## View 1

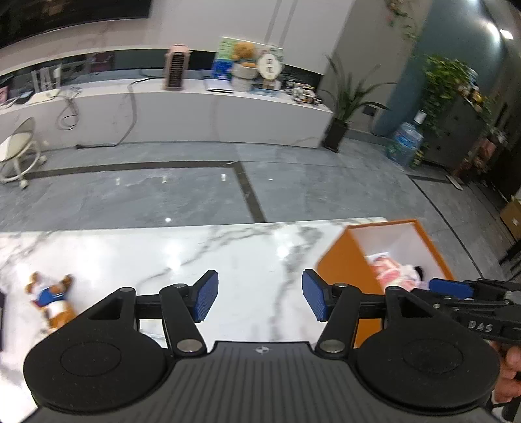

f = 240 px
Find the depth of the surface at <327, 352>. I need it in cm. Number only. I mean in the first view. 5.9
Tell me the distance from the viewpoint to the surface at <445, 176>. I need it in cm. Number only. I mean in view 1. 242.5
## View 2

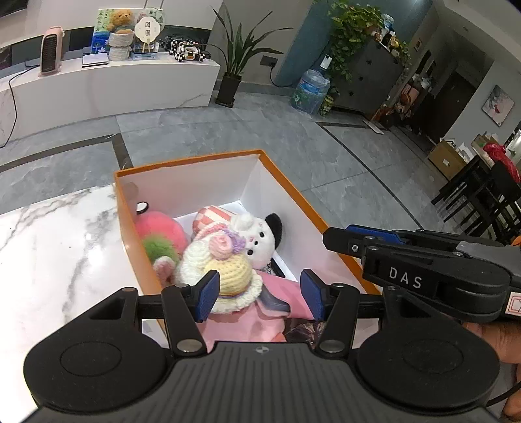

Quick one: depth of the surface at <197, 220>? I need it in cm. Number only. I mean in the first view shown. 95.3
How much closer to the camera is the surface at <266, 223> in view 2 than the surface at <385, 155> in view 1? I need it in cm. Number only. 172.2
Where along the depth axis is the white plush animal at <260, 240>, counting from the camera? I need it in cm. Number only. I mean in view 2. 30.2
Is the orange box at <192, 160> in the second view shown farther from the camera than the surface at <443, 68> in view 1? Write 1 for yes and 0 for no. 0
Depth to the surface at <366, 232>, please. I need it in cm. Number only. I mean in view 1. 38.2
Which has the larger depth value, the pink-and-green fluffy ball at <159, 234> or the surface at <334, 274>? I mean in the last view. surface at <334, 274>
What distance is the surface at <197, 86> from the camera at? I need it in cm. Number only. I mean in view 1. 117.9
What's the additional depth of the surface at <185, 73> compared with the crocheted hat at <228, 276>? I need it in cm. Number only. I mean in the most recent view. 95.3
